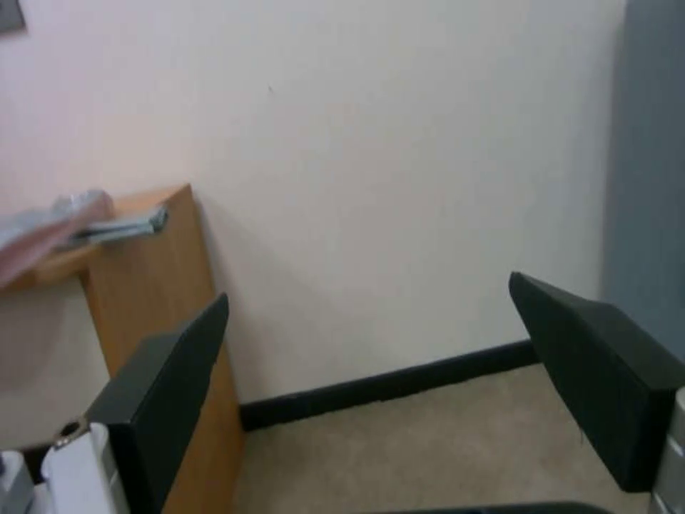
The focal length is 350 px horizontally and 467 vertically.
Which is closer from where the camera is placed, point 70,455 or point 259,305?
point 70,455

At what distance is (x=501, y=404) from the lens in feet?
2.806

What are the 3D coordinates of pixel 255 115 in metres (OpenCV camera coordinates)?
(-0.166, -0.204, 0.668)

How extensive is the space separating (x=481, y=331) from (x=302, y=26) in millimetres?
622

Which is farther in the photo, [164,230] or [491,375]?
[491,375]

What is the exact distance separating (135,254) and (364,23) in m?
0.487

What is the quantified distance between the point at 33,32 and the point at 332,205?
577 mm

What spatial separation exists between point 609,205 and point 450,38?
1.294 feet

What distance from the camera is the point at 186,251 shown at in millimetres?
661

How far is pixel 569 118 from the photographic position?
2.317 feet

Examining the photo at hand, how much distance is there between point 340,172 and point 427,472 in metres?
0.495

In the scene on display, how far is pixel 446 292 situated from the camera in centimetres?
77.9

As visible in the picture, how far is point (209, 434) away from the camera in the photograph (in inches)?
25.49

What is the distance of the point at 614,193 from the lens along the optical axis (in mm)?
658

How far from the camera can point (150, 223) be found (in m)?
0.422

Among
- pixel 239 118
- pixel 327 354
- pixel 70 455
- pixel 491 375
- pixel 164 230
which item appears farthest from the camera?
pixel 491 375

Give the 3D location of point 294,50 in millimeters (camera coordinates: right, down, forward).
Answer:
(-89, -288, 647)

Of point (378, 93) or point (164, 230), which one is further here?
point (378, 93)

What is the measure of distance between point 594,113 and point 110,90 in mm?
945

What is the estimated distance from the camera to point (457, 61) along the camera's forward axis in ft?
2.193

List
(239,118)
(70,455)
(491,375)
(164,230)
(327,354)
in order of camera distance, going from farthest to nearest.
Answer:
(491,375), (327,354), (239,118), (164,230), (70,455)

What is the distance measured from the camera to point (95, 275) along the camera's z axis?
0.391 m

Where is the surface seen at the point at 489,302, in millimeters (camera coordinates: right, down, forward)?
(336, 77, 792)
